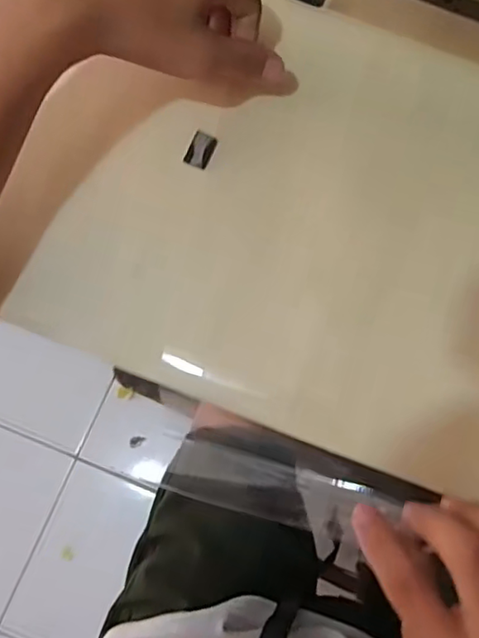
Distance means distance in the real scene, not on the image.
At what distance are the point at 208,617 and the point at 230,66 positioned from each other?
460 millimetres

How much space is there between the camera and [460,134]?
36.5cm

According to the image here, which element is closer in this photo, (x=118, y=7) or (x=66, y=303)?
(x=118, y=7)

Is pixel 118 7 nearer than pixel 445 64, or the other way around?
pixel 118 7

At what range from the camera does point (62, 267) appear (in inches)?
14.02

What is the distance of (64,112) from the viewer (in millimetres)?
354

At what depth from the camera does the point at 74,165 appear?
1.208 ft

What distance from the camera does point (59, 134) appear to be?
1.172 ft

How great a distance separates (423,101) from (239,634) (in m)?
0.454

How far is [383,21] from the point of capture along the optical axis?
1.278 ft

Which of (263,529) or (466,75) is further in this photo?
(263,529)

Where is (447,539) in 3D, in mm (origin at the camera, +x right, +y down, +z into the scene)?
(100, 104, 284)

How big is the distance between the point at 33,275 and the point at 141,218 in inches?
2.79

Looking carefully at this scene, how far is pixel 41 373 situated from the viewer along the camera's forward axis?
1.116 ft

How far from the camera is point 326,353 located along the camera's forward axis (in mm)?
352

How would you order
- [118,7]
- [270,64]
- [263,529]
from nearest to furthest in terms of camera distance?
[118,7]
[270,64]
[263,529]

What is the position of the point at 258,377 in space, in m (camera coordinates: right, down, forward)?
(0.012, 0.033, 0.353)

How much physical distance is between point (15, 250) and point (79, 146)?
0.241 feet

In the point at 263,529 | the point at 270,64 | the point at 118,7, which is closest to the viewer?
the point at 118,7

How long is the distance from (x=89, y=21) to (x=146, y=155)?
9.1 cm

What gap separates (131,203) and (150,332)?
0.259 feet

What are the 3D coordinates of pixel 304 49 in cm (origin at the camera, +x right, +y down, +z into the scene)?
(4.4, -18.2, 38.4)

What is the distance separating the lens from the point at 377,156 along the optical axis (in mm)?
365
